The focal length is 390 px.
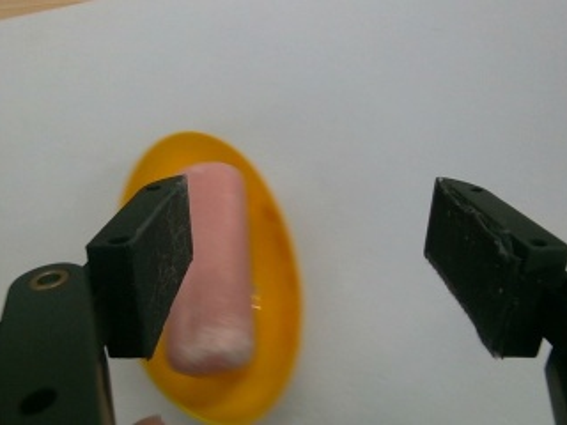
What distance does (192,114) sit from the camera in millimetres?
259

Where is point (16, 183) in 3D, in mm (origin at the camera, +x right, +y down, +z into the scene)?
(-156, -17, 225)

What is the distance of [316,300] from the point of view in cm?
20.8

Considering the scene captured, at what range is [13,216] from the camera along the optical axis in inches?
8.46

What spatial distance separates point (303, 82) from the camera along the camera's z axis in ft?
0.920

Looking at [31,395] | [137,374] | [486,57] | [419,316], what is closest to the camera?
[31,395]

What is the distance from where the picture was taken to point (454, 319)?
210 millimetres

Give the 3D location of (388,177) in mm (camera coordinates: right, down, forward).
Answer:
(68, -22, 248)

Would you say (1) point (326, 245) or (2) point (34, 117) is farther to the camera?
(2) point (34, 117)

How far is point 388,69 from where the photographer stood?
0.294m

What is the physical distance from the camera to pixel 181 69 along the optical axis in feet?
0.905

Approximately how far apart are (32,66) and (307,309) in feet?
0.813

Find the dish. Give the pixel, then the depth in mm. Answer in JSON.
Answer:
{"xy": [275, 266], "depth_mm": 177}

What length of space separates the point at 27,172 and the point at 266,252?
0.157 meters

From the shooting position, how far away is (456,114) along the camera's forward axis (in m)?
0.279

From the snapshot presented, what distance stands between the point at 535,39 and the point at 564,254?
33.7 centimetres

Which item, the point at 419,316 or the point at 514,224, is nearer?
the point at 514,224

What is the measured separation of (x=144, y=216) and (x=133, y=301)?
0.018 meters
